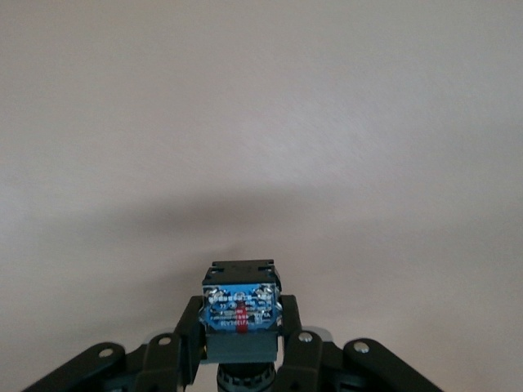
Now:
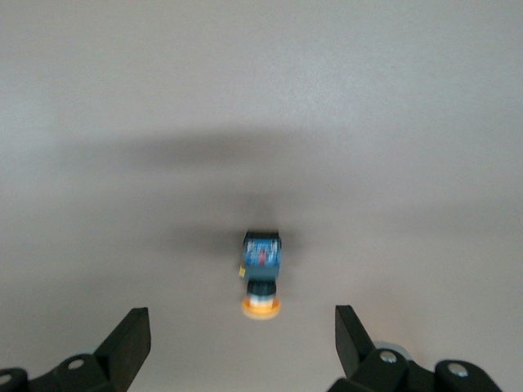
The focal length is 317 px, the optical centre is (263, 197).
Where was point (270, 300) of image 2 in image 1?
hidden
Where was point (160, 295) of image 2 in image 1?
hidden
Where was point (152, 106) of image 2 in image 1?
[128, 141]
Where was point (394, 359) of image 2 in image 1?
on the gripper
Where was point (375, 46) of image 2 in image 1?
[376, 41]
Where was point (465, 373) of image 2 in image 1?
on the gripper
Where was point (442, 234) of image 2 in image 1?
[498, 249]
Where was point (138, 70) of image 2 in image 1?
[109, 102]
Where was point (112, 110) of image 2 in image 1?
[81, 152]
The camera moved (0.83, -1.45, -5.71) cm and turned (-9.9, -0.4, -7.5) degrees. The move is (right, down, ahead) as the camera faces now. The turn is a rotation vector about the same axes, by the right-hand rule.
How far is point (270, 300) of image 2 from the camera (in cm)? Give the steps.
In image 1: hidden, so can't triangulate
Depth ≈ 31.2 cm
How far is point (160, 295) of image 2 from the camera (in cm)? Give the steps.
In image 1: hidden, so can't triangulate
Depth ≈ 33.9 cm
